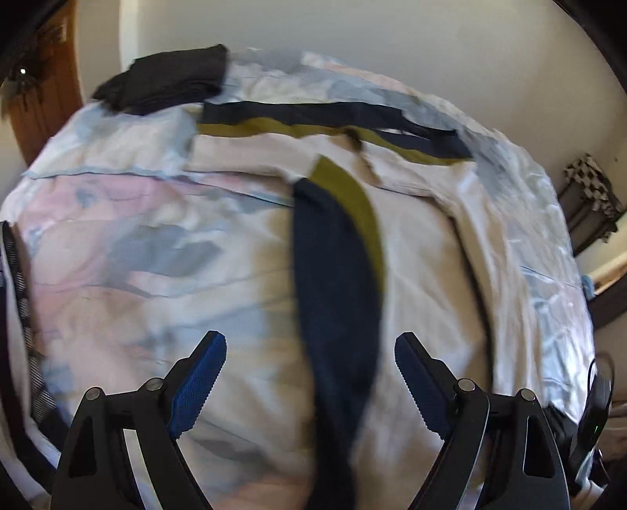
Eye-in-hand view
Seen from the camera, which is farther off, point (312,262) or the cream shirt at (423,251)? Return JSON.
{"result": "cream shirt at (423,251)"}

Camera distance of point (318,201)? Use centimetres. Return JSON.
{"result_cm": 27.9}

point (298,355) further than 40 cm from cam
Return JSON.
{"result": false}

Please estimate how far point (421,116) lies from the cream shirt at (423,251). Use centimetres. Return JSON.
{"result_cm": 39.9}

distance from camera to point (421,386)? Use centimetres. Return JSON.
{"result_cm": 7.8}

